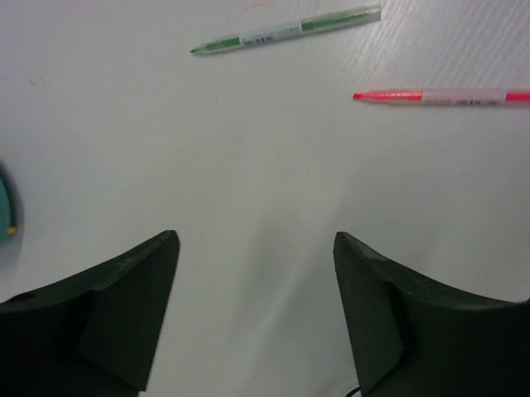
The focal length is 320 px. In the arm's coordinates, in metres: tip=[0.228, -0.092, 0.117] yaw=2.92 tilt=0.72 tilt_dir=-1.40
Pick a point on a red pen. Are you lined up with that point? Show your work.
Red pen: at (490, 97)
Where the gripper would land if lowered straight down: (309, 190)
Offset right in the image ≈ 0.118 m
Offset up in the image ≈ 0.069 m
Image right, in the arm's axes = (cos(yaw), sin(yaw)) = (cos(2.92), sin(2.92)) = (-0.976, 0.220)
Image up, in the arm's axes = (-sin(yaw), cos(yaw)) = (-0.220, -0.976)
Move = offset right × image right + offset up × image up = 0.118 × (-0.976, 0.220) + 0.069 × (-0.220, -0.976) = (-0.130, -0.041) m
Goal = tip + move = (0.228, -0.092) + (-0.130, -0.041) = (0.098, -0.133) m
Length of the move = √((-0.130)² + (-0.041)²) = 0.136 m
Lined up (within 0.02 m)? 0.136 ≥ 0.02, so no
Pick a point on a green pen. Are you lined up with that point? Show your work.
Green pen: at (359, 16)
Where the gripper would land if lowered straight down: (309, 190)
Offset right in the image ≈ 0.034 m
Offset up in the image ≈ 0.125 m
Image right, in the arm's axes = (cos(yaw), sin(yaw)) = (cos(2.92), sin(2.92)) = (-0.976, 0.220)
Image up, in the arm's axes = (-sin(yaw), cos(yaw)) = (-0.220, -0.976)
Move = offset right × image right + offset up × image up = 0.034 × (-0.976, 0.220) + 0.125 × (-0.220, -0.976) = (-0.061, -0.115) m
Goal = tip + move = (0.228, -0.092) + (-0.061, -0.115) = (0.167, -0.207) m
Length of the move = √((-0.061)² + (-0.115)²) = 0.130 m
Lined up (within 0.02 m)? 0.130 ≥ 0.02, so no
